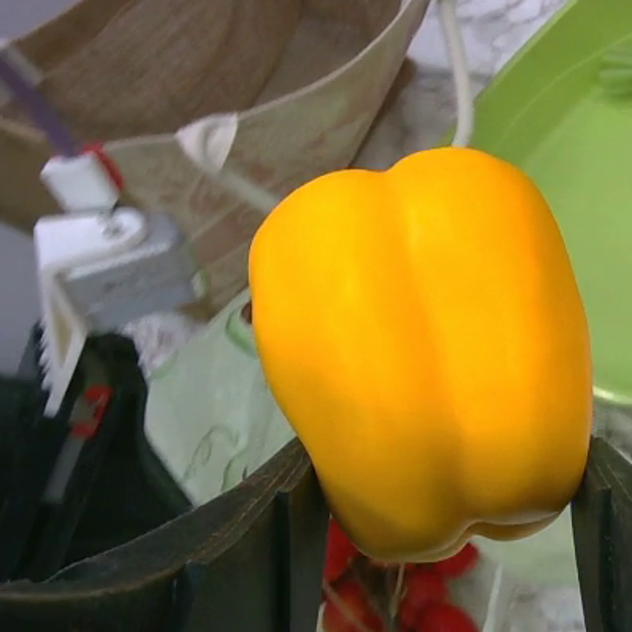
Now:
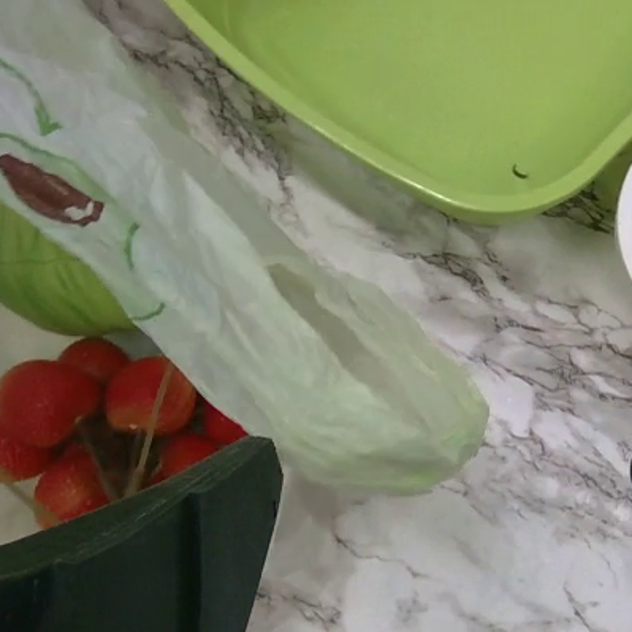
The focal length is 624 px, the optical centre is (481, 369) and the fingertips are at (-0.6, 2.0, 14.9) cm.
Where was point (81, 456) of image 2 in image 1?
[354, 587]
